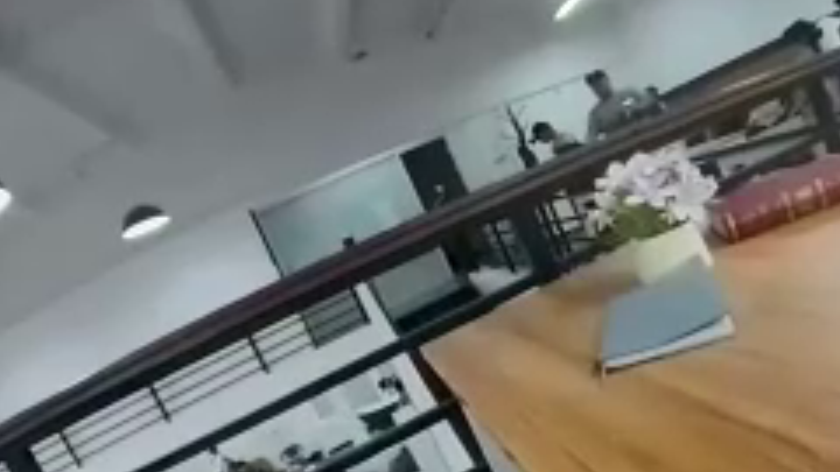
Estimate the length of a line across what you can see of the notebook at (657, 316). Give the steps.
Real size ≈ 14.2 cm
Edges: (603, 335), (723, 295)
Size in the image = sqrt((723 - 603)^2 + (335 - 295)^2) = 126 px
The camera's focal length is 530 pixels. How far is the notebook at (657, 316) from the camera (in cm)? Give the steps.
Distance = focal length * real size / size in the image = 530 * 14.2 / 126 = 59.7 cm
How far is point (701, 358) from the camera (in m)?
0.48
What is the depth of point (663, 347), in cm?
51.5
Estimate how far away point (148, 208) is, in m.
4.87
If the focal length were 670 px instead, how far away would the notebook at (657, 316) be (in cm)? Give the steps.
Distance = focal length * real size / size in the image = 670 * 14.2 / 126 = 75.5 cm
